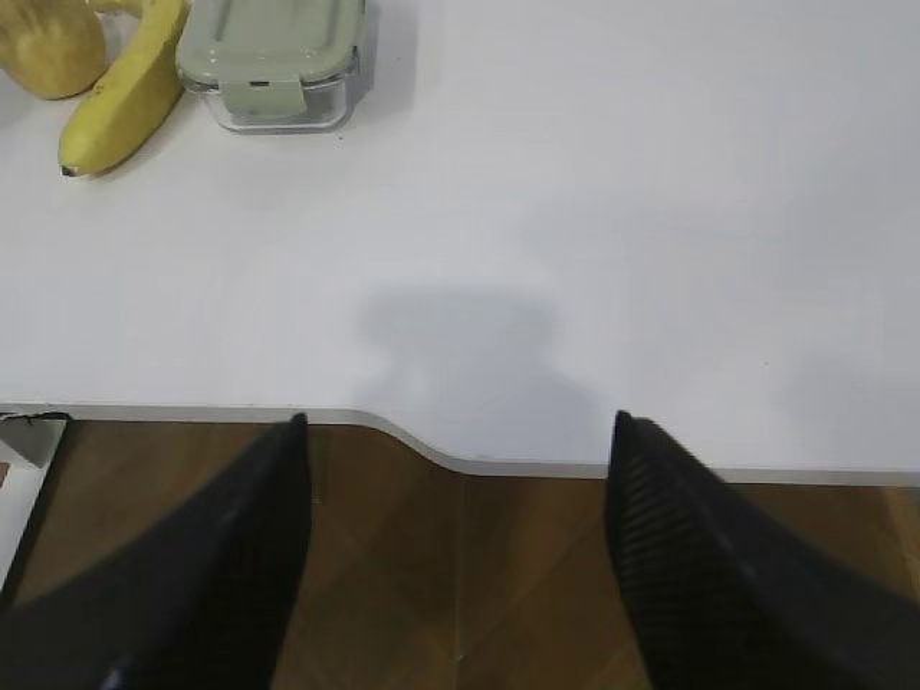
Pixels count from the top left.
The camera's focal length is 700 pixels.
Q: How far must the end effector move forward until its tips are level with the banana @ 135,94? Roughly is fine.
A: around 35 cm
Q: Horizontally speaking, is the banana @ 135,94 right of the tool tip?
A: no
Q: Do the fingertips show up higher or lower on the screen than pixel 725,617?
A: higher
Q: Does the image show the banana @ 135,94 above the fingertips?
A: yes
